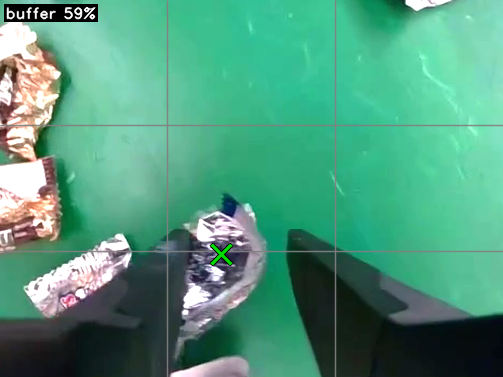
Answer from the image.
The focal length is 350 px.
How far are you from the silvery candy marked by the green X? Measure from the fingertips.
1.0 centimeters

